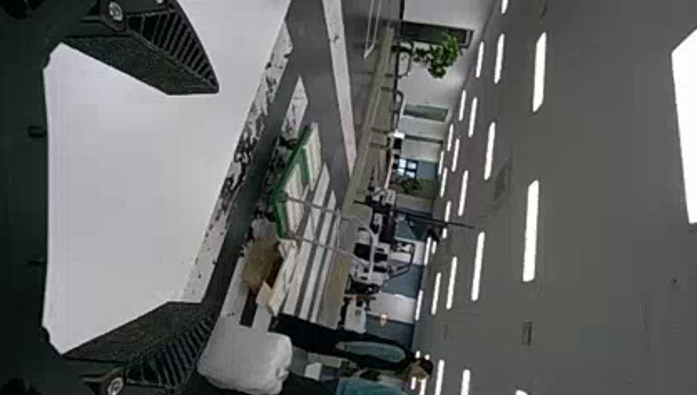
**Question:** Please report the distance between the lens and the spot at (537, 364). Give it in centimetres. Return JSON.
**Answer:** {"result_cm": 366.0}

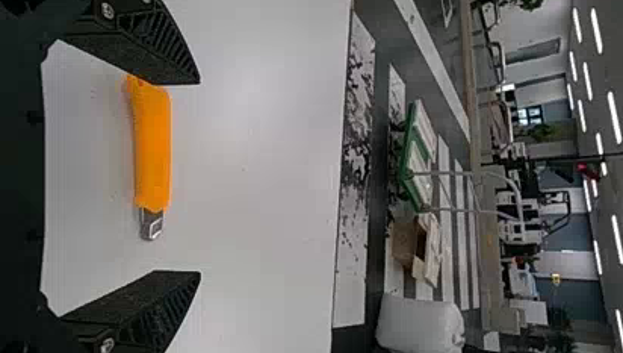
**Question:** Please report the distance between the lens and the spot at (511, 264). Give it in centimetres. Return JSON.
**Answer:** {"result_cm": 827.9}

